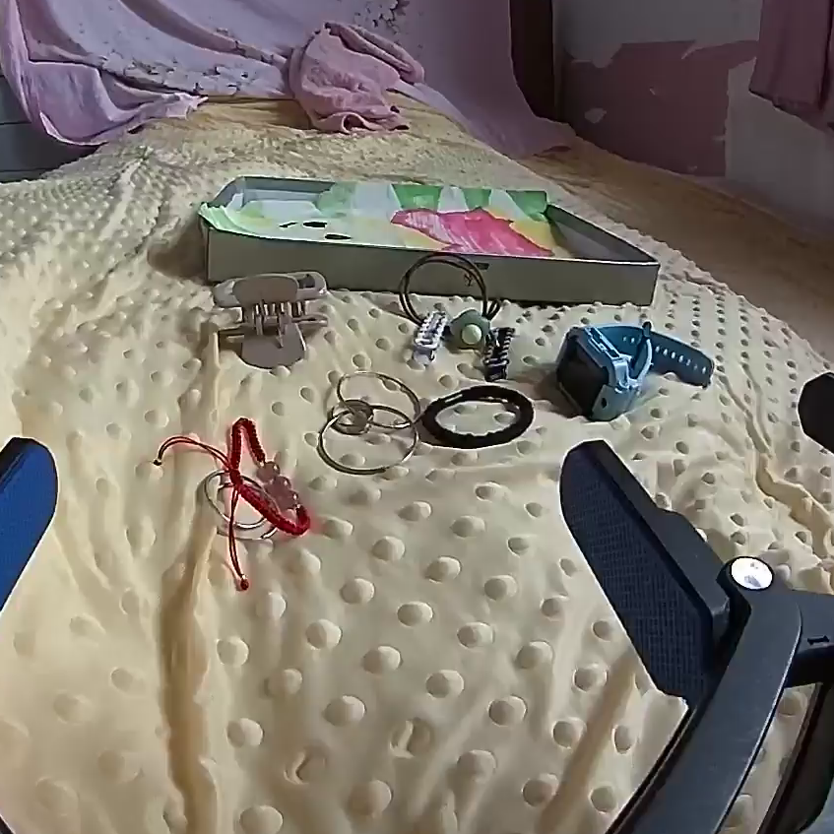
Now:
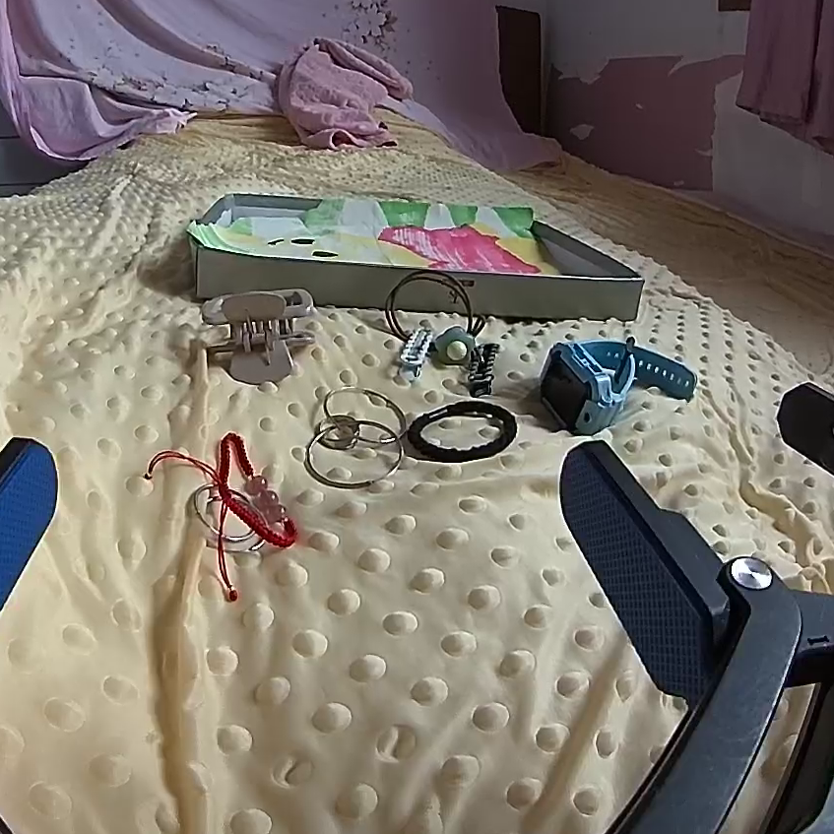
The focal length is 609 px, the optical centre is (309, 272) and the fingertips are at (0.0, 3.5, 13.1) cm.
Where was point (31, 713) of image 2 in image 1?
[37, 706]
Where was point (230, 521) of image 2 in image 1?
[241, 508]
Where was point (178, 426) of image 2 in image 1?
[189, 411]
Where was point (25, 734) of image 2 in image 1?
[31, 727]
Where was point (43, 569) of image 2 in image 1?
[51, 557]
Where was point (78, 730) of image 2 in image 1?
[86, 723]
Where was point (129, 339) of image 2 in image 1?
[139, 322]
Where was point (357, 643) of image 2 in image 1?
[372, 634]
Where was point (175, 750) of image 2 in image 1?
[185, 744]
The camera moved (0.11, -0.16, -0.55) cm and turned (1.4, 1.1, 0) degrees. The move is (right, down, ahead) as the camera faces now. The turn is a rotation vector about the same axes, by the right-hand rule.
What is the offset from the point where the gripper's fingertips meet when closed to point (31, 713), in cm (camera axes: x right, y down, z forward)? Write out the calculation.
In image 1: (37, 706)
Lens distortion: too large to triangulate
Depth by eye ≈ 12.8 cm
Right of the camera ≈ -8.1 cm
Down from the camera ≈ 12.8 cm
Offset = (right, down, depth) - fingertips = (-8.1, 12.8, 12.8) - (0.0, 3.5, 13.1) = (-8.1, 9.3, -0.3) cm
Would closing now pinch that exact spot? no
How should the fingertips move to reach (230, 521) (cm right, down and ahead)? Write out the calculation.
In image 1: (241, 508)
Lens distortion: too large to triangulate
Depth by eye ≈ 22.7 cm
Right of the camera ≈ -3.2 cm
Down from the camera ≈ 9.9 cm
Offset = (right, down, depth) - fingertips = (-3.2, 9.9, 22.7) - (0.0, 3.5, 13.1) = (-3.2, 6.4, 9.6) cm
Would closing now pinch that exact spot? no
